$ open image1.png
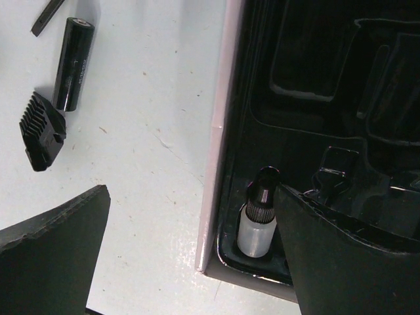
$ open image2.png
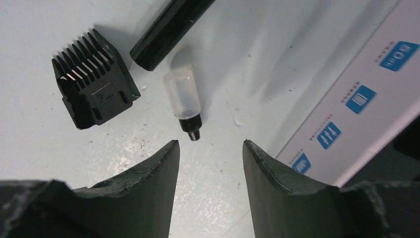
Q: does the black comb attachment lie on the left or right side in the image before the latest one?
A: Left
